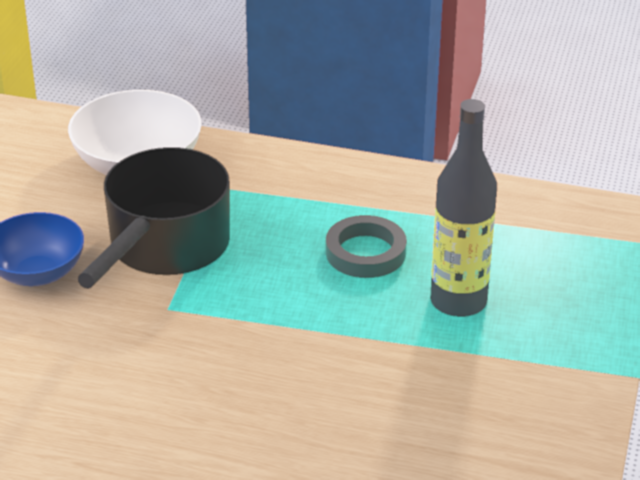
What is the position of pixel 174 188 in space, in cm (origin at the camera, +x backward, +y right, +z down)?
(-224.2, -20.6, -7.3)

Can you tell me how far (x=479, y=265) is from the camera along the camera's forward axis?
201.8 centimetres

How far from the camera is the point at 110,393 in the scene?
1.947m

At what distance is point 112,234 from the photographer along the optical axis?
214.3 centimetres

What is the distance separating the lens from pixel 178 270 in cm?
212.7

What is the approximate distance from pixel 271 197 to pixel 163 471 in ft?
1.818

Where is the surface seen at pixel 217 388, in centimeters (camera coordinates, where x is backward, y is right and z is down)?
(-195.4, -12.6, 18.3)

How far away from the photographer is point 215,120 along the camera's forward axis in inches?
161.71

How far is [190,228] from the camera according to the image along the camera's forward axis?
2.090 meters

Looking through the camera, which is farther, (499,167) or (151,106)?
(499,167)

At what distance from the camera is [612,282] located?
212.1 centimetres

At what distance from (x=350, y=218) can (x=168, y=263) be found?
0.263m

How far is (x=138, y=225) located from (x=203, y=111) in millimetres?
2110

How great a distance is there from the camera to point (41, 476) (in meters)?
1.835

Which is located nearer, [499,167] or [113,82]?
[499,167]

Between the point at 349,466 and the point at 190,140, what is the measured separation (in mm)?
673

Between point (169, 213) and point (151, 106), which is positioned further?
point (151, 106)
